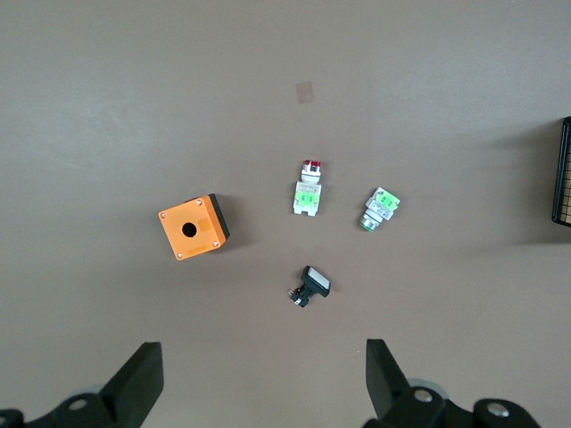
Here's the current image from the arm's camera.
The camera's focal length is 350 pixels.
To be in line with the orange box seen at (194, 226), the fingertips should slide 13 centimetres to the left.
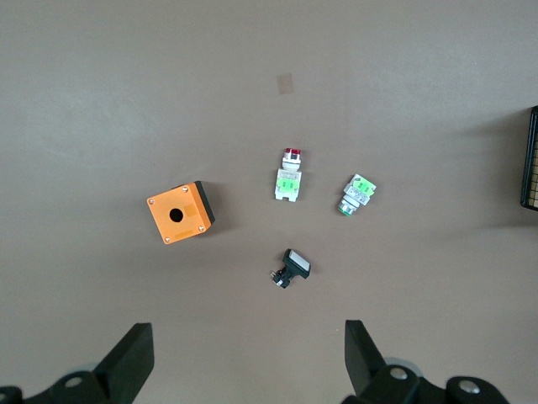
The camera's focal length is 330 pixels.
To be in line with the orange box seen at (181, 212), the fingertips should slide 13 centimetres to the left.
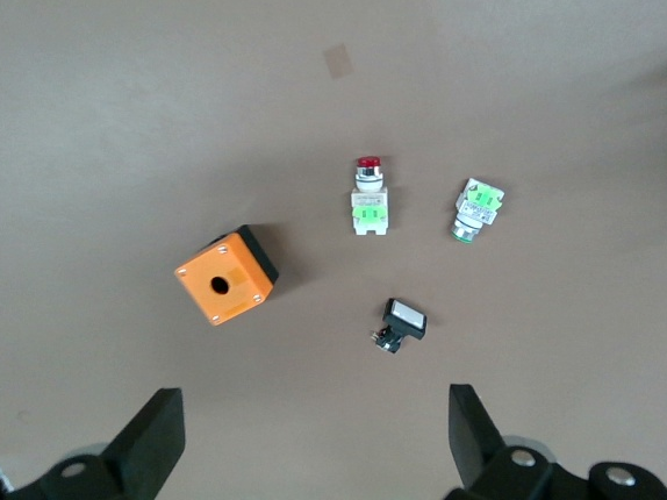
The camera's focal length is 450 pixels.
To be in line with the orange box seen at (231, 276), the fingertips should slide 11 centimetres to the left.
